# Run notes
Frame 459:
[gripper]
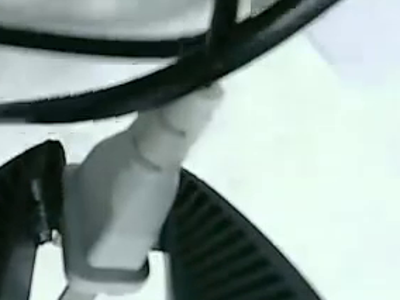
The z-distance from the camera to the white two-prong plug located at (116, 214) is 11.0 cm.
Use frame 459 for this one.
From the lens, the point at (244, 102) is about 14.8 cm away.
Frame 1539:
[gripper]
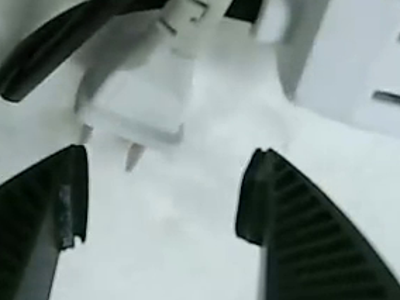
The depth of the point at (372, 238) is 17.1 cm.
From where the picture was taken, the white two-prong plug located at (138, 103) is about 13.7 cm away.
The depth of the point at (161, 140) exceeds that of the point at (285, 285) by 4.7 cm.
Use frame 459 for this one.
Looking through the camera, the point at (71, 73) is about 14.7 cm away.
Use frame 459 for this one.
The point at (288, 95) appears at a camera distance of 14.5 cm.
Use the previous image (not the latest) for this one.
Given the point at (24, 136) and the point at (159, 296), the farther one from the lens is the point at (159, 296).
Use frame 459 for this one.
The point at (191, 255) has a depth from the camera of 10.4 cm.
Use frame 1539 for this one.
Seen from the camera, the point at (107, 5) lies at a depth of 11.3 cm.
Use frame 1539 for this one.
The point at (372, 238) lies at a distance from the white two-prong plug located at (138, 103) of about 7.2 cm.
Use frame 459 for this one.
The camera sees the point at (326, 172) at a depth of 16.3 cm.
